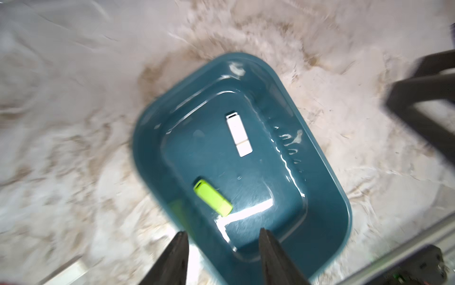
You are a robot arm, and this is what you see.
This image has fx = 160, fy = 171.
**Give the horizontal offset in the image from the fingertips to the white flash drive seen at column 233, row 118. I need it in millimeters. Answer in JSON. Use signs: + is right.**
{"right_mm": 10}

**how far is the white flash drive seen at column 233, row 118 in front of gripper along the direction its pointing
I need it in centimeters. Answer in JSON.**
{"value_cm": 14.3}

